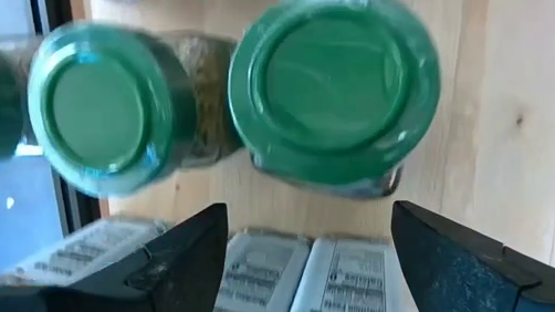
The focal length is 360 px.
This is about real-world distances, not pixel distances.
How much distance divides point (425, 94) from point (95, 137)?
0.080 m

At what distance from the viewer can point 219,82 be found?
0.113 metres

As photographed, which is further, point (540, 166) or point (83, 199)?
point (83, 199)

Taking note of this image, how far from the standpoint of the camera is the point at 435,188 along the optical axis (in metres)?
0.217

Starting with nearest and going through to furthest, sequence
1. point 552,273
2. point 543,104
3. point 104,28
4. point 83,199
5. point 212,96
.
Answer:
1. point 552,273
2. point 104,28
3. point 212,96
4. point 543,104
5. point 83,199

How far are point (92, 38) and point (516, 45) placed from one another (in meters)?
0.205

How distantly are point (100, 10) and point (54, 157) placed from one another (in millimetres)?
142

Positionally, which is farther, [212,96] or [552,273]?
[212,96]

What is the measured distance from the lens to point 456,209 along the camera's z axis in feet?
0.710

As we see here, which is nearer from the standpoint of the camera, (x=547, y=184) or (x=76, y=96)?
(x=76, y=96)

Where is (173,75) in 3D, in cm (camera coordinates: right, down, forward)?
(-2.6, -2.0, 8.9)

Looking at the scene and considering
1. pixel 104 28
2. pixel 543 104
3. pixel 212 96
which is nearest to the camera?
pixel 104 28

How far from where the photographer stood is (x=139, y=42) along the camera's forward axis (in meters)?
0.085

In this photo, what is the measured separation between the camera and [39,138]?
96 millimetres

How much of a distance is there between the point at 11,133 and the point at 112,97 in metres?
0.050

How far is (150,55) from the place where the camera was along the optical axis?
8.5cm

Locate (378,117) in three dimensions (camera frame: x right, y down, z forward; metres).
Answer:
(0.023, -0.009, 0.080)

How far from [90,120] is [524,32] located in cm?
21.2

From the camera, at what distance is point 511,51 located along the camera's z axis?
191 millimetres

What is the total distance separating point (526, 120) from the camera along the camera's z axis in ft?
0.644

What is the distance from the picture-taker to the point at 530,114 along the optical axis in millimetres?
195

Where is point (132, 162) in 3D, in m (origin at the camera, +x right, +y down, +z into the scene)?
(-0.036, 0.002, 0.090)
